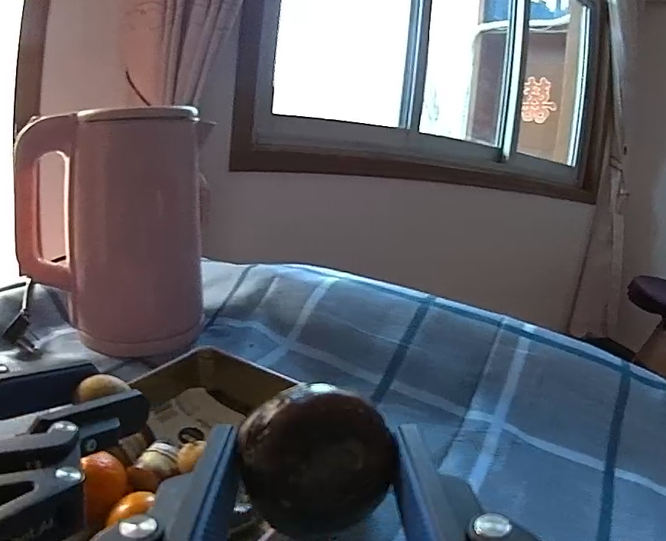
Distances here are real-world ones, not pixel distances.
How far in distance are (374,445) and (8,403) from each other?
144 millimetres

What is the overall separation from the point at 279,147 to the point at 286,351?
925mm

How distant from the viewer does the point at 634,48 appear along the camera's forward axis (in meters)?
1.790

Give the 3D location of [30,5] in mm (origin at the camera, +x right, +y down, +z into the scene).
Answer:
(-687, -646, 794)

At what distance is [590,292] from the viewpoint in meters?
2.235

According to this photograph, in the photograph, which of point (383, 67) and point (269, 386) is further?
point (383, 67)

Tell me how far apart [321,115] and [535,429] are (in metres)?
1.235

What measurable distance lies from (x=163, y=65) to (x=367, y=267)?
889mm

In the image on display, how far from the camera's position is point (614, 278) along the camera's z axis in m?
2.150

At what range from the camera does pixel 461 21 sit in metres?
1.565

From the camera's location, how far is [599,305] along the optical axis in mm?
2216

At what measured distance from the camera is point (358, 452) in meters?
0.104

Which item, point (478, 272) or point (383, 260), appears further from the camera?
point (478, 272)

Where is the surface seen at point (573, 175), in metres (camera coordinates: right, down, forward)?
(1.204, -0.501, 2.101)

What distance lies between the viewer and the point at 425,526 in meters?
0.075

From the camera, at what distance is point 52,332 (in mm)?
424

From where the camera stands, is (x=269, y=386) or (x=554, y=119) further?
(x=554, y=119)

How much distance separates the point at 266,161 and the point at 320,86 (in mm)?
333

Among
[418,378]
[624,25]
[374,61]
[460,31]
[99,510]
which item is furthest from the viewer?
[624,25]

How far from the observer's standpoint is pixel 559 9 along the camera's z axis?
181.5 centimetres

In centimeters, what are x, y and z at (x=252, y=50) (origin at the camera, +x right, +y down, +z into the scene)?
(-20.1, -57.6, 111.1)

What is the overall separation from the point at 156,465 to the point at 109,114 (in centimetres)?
28.7

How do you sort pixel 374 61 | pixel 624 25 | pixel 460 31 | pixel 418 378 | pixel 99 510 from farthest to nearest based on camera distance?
pixel 624 25
pixel 460 31
pixel 374 61
pixel 418 378
pixel 99 510
